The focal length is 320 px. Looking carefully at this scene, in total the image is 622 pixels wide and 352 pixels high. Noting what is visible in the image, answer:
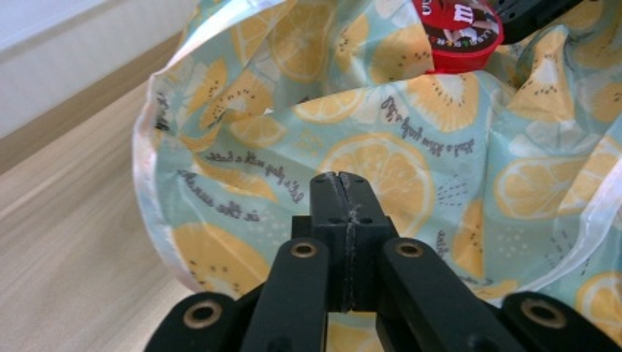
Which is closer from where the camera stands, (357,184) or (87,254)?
(357,184)

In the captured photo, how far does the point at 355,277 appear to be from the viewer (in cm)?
8.1

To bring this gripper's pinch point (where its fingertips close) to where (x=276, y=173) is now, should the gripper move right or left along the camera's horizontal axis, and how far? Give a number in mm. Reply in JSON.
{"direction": "left", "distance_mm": 26}

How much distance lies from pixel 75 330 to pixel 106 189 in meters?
0.071

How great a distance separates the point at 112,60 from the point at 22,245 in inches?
4.00

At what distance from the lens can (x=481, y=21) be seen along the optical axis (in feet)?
0.526

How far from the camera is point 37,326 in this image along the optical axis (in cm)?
13.9

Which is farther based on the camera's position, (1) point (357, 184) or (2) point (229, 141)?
(2) point (229, 141)

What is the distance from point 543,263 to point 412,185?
0.058m

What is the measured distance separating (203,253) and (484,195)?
0.125m

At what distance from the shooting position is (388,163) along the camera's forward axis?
5.55 inches

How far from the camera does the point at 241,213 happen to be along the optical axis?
0.398 feet

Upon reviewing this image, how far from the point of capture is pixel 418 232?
0.134 metres

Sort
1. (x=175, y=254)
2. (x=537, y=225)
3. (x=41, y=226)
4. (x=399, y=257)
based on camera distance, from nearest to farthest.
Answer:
(x=399, y=257), (x=175, y=254), (x=537, y=225), (x=41, y=226)

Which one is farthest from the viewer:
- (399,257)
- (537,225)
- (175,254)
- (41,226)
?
(41,226)

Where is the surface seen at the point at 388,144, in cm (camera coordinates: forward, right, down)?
(14.2, 3.4, -1.4)

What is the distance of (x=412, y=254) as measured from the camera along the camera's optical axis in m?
0.071

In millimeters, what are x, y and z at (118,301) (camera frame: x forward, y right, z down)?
(148, -90, 59)

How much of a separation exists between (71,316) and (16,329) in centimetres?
2.0

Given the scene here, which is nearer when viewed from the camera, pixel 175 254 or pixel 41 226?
pixel 175 254

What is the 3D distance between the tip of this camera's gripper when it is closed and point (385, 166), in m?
0.038

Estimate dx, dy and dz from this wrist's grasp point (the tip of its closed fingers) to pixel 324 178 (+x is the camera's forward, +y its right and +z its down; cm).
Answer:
(0.4, -0.5, -0.7)

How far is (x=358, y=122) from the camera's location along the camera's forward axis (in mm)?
147

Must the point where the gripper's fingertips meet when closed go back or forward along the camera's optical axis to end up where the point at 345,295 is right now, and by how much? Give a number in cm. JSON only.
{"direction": "back", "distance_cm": 3.2}

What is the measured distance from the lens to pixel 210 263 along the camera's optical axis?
0.103m

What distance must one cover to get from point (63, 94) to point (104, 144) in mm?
43

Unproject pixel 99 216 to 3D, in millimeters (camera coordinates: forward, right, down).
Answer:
(167, -112, 21)
